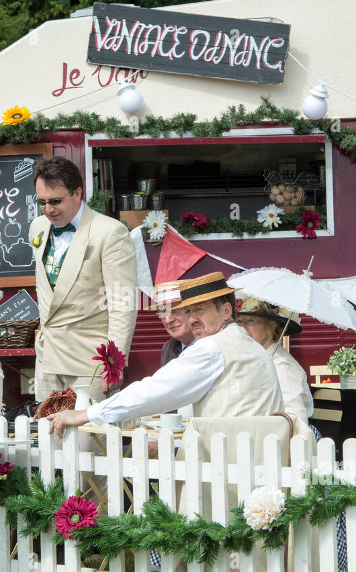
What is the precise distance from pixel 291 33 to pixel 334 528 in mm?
10437

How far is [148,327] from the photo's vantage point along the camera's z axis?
18.6 m

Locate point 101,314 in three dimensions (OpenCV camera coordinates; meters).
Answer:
(-0.45, 0.17, 12.09)

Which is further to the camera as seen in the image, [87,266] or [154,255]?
[154,255]

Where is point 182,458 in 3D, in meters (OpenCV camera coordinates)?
(0.02, 0.77, 9.23)

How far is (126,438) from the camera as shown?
1201cm

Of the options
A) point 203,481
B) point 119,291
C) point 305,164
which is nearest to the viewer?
point 203,481

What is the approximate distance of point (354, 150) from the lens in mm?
18175

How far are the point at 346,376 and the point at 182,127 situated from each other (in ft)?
9.55

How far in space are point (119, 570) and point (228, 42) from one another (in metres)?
9.70

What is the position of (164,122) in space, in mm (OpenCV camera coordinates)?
(-115, -1428, 18084)

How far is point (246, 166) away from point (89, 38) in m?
4.94

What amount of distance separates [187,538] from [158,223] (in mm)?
10259

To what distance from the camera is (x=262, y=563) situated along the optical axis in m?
8.75

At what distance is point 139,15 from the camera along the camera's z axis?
721 inches

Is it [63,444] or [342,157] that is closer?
[63,444]

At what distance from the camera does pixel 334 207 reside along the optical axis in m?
18.5

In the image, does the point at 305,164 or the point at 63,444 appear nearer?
the point at 63,444

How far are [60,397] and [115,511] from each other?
1.59m

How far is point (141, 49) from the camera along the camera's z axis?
720 inches

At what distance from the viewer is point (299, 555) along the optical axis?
8.22 metres

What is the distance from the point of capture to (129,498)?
33.1 feet

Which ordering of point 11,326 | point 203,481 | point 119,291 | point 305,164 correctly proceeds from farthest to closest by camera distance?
point 305,164 → point 11,326 → point 119,291 → point 203,481
